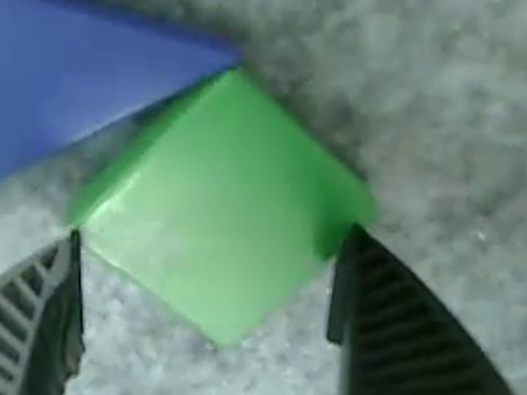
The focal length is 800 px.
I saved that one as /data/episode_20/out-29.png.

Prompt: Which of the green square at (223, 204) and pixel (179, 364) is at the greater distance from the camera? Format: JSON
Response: {"result": "pixel (179, 364)"}

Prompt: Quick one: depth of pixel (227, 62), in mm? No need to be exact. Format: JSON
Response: {"result_mm": 108}

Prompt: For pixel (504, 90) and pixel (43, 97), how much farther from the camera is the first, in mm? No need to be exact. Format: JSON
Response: {"result_mm": 23}

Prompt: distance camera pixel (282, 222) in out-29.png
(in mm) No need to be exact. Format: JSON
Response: {"result_mm": 121}

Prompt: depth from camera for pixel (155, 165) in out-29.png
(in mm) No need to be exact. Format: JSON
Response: {"result_mm": 112}

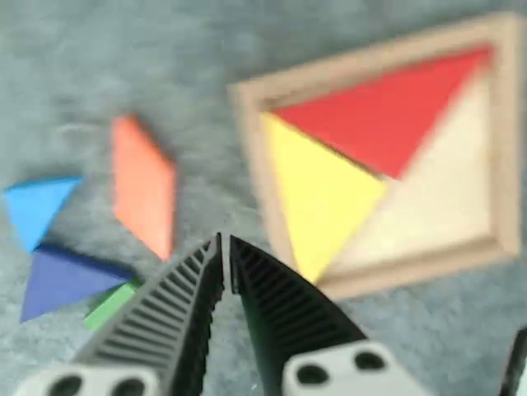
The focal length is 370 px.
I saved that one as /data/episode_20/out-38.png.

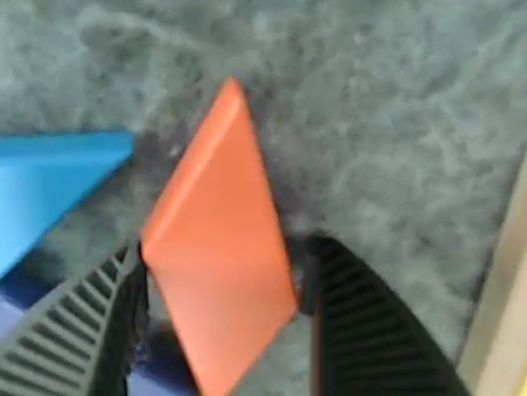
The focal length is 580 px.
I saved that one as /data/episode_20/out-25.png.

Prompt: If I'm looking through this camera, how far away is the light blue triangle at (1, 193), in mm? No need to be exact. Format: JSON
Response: {"result_mm": 93}

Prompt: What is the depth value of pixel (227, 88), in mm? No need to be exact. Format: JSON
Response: {"result_mm": 96}

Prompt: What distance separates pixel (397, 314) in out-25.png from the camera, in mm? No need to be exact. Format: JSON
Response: {"result_mm": 100}

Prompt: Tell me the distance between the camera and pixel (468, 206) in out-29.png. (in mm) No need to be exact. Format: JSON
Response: {"result_mm": 138}

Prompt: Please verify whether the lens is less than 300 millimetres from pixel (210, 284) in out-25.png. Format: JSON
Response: {"result": true}

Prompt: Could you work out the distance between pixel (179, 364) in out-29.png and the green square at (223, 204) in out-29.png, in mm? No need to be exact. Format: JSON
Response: {"result_mm": 38}

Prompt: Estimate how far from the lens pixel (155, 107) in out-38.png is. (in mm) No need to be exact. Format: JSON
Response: {"result_mm": 170}

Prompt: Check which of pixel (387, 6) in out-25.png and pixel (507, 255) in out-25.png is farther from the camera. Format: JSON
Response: {"result": "pixel (507, 255) in out-25.png"}

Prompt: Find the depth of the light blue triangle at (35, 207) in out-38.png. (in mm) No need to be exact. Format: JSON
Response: {"result_mm": 174}

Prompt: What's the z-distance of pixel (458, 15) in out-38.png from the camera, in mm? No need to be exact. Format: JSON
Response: {"result_mm": 154}

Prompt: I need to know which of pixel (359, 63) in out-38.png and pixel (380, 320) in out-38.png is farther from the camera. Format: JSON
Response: {"result": "pixel (380, 320) in out-38.png"}

